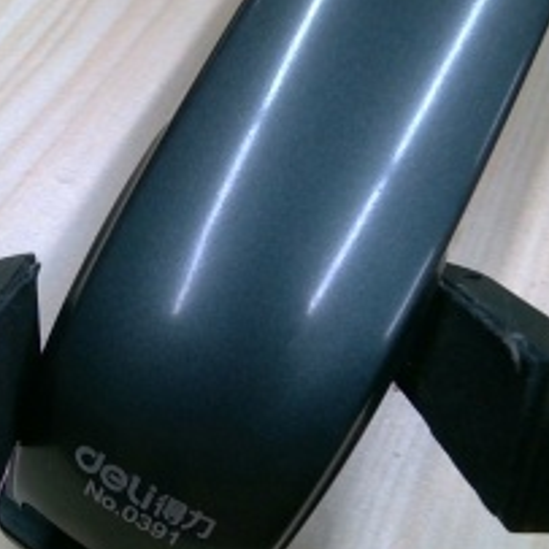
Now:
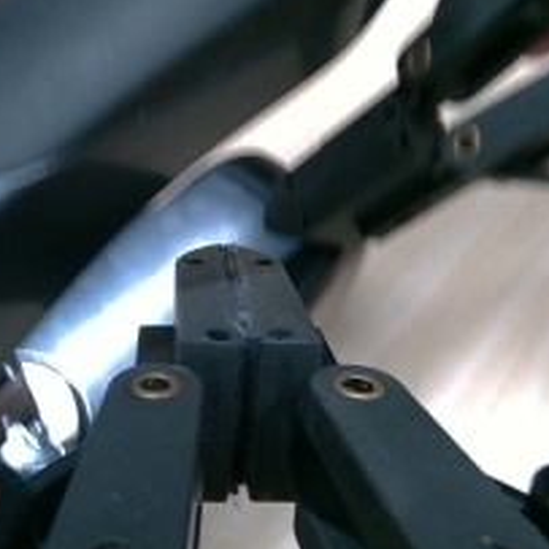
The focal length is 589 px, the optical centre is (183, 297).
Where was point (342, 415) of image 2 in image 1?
on the gripper
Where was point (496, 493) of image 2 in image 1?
on the gripper
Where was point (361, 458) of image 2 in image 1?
on the gripper
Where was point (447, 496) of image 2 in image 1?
on the gripper
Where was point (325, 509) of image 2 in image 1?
on the gripper
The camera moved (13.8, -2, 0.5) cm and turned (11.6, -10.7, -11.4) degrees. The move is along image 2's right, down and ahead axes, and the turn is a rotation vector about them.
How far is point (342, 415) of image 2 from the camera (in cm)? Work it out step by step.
Same point in image 1: it moves with the camera, so can't triangulate
Depth by eye ≈ 6.9 cm
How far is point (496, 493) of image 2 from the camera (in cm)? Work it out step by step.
Same point in image 1: it moves with the camera, so can't triangulate
Depth by eye ≈ 5.6 cm
